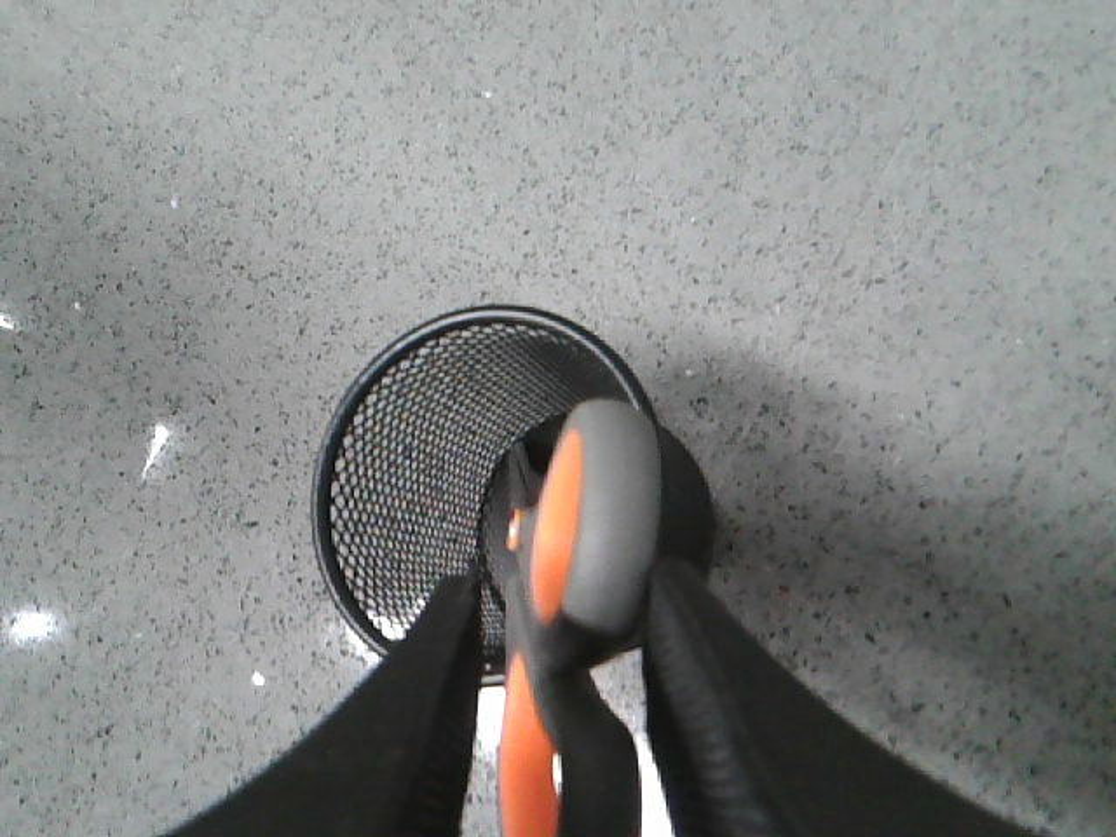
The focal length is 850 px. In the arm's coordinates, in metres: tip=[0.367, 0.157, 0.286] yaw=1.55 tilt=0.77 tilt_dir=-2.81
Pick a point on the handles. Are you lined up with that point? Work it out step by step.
Handles: at (602, 506)
Going straight down, the gripper lands at: (569, 632)
Offset right in the picture ≈ 0.011 m
Offset up in the picture ≈ 0.012 m
Picture right, in the arm's axes = (cos(yaw), sin(yaw)) = (cos(1.55), sin(1.55)) = (0.021, 1.000)
Picture up, in the arm's axes = (-sin(yaw), cos(yaw)) = (-1.000, 0.021)
Move = offset right × picture right + offset up × picture up = 0.011 × (0.021, 1.000) + 0.012 × (-1.000, 0.021) = (-0.012, 0.011) m
Goal = tip + move = (0.367, 0.157) + (-0.012, 0.011) = (0.355, 0.168) m
Length of the move = √((-0.012)² + 0.011²) = 0.016 m
Lined up (within 0.02 m)? 0.016 < 0.02, so yes
